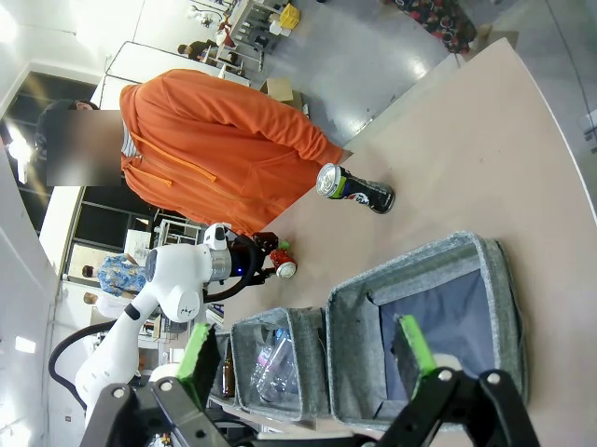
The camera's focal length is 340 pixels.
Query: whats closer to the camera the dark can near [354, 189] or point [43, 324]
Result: dark can near [354, 189]
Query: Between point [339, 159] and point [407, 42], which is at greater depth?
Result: point [407, 42]
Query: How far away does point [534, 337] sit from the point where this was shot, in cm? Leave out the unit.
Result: 30.7
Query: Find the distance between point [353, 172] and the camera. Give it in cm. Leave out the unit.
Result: 69.7
